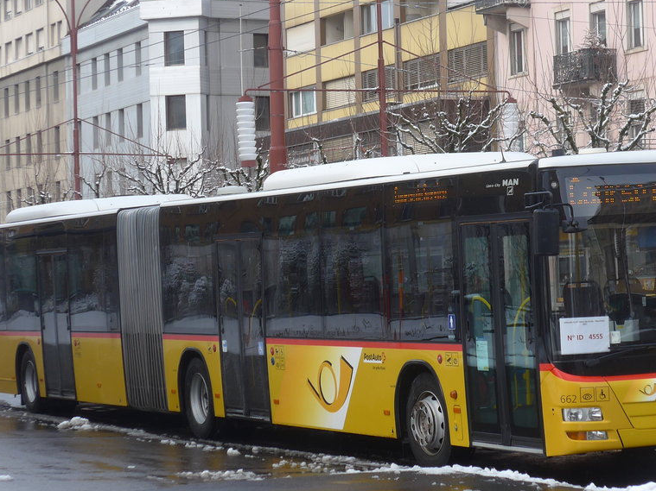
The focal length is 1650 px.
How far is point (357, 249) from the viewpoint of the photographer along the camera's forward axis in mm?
15036

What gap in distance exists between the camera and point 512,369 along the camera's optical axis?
1286 centimetres

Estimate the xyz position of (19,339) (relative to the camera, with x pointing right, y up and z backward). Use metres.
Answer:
(-4.37, -1.33, -23.61)

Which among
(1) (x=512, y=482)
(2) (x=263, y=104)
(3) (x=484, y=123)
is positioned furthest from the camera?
(2) (x=263, y=104)

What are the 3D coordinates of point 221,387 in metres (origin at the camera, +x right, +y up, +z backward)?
(-1.14, -1.52, -17.74)

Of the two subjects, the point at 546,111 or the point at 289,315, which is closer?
the point at 289,315

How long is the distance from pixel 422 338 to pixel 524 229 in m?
1.72

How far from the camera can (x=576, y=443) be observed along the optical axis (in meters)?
12.1

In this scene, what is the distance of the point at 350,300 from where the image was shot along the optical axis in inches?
596

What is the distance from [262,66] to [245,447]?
201ft

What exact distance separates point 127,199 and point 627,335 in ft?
34.3

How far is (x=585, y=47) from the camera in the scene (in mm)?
45821

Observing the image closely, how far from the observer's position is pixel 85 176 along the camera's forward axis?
72.6 meters

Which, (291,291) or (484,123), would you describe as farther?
(484,123)

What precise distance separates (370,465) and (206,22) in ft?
204

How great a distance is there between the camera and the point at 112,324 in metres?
20.5

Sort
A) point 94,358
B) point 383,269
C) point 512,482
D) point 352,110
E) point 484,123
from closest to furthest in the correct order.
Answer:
point 512,482
point 383,269
point 94,358
point 484,123
point 352,110

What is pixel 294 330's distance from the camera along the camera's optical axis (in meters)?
16.2

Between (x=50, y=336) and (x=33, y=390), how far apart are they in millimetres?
1106

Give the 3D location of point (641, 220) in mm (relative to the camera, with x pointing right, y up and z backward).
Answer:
(2379, 189, -12446)

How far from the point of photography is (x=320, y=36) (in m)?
63.0

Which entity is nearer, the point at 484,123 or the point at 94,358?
the point at 94,358

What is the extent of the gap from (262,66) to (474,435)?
64.5 m
